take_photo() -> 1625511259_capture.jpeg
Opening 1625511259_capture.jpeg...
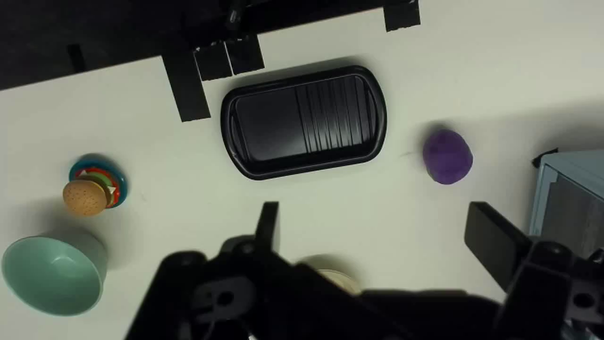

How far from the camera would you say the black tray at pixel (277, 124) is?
571 millimetres

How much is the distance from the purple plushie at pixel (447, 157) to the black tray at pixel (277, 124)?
272 millimetres

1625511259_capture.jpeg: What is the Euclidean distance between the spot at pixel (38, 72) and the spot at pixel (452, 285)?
1625 millimetres

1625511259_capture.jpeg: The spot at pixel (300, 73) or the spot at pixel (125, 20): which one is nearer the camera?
the spot at pixel (300, 73)

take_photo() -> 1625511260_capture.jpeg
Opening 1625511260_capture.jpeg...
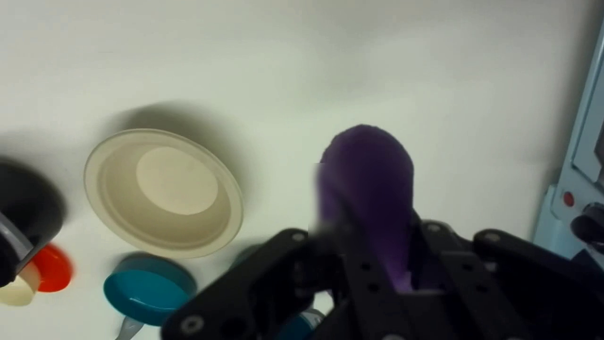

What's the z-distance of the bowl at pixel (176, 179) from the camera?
374 millimetres

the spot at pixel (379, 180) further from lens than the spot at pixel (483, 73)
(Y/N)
N

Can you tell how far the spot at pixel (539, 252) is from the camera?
112 millimetres

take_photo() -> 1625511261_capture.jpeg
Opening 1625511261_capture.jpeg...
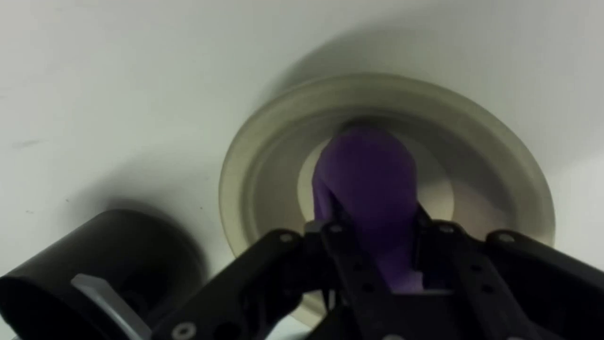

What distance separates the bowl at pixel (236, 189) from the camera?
181 millimetres

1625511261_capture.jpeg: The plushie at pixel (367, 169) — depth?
147 millimetres

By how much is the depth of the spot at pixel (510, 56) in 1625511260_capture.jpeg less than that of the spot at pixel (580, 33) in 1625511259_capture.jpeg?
221 millimetres

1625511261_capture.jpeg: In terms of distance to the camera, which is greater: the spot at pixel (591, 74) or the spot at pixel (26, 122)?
the spot at pixel (26, 122)

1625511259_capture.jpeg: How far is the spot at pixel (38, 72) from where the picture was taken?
1368 millimetres

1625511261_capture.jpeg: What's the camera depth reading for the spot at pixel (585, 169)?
164 millimetres

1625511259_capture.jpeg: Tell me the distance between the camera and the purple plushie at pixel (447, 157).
536 millimetres

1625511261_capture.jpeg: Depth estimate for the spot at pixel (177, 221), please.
263 millimetres

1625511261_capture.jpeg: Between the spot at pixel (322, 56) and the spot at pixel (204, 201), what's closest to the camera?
the spot at pixel (322, 56)

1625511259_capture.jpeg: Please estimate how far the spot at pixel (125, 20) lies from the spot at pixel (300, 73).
1063 millimetres

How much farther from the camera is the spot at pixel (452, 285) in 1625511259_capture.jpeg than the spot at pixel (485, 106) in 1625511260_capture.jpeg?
384 millimetres

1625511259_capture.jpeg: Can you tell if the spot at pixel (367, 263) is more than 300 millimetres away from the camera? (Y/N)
Y

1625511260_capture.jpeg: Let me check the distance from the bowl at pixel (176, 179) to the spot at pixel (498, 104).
326 millimetres

